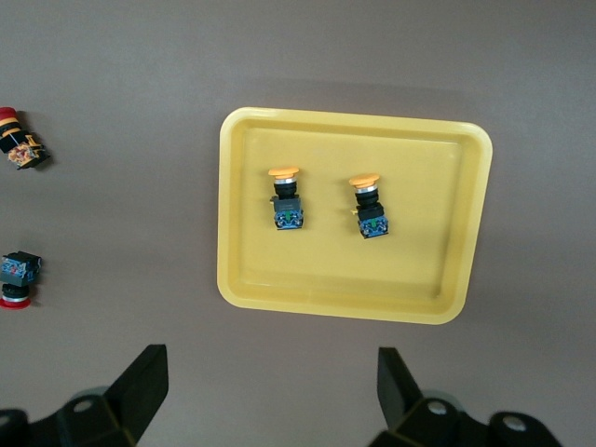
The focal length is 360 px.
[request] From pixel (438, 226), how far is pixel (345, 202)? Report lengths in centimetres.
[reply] About 12.9cm
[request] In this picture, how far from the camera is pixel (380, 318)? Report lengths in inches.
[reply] About 19.4in
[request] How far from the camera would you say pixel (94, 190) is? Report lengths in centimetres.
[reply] About 49.9cm
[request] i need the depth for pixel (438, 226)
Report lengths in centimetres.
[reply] About 48.3cm
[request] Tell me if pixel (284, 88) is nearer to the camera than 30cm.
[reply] No
